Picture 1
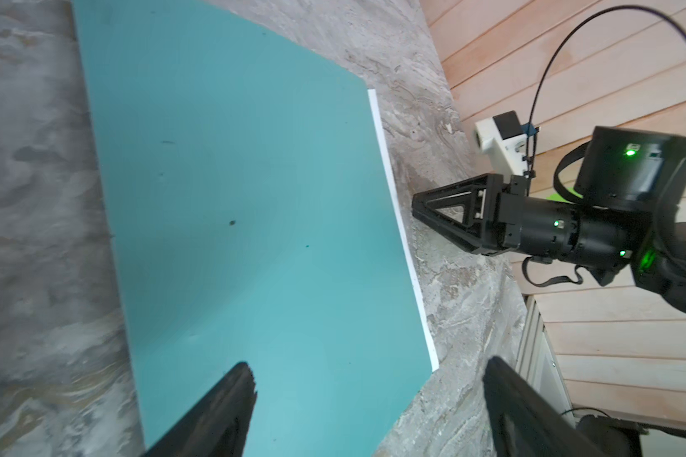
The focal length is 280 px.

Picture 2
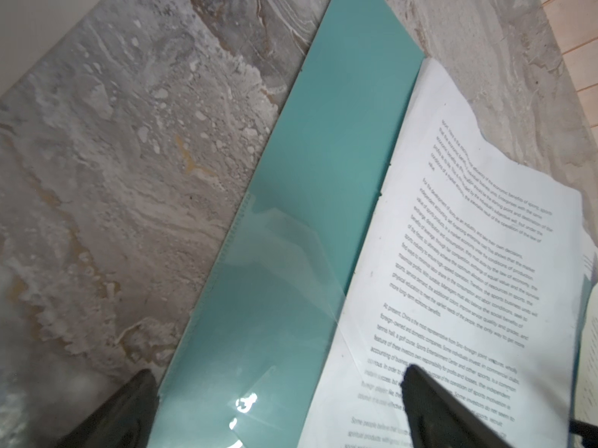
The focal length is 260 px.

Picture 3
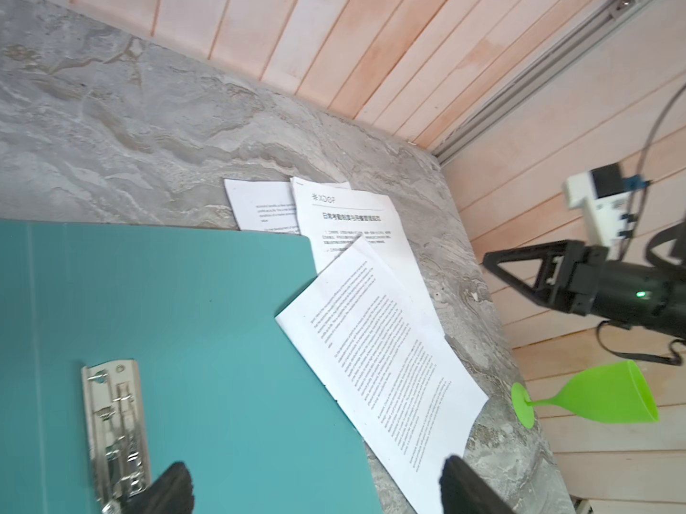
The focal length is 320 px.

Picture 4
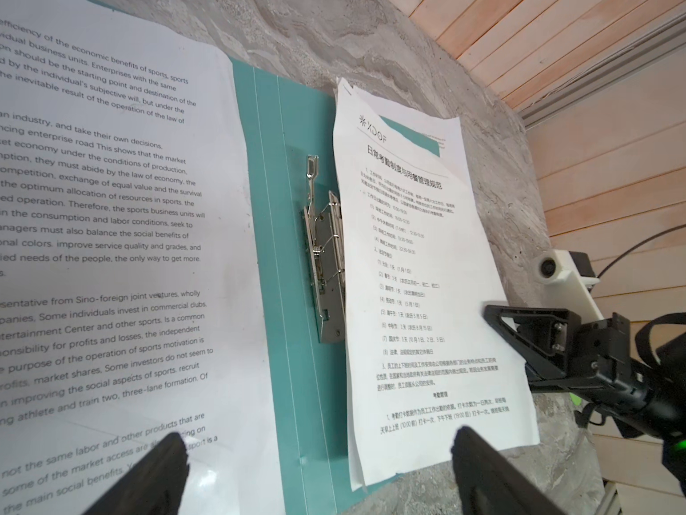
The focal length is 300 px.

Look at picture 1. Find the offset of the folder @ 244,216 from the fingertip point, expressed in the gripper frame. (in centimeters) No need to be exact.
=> left: 8 cm, up: 0 cm and forward: 11 cm
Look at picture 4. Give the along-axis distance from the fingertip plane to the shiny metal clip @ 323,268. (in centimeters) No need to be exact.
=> about 14 cm
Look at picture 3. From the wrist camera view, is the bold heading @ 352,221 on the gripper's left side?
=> no
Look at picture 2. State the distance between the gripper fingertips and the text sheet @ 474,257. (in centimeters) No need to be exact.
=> about 20 cm
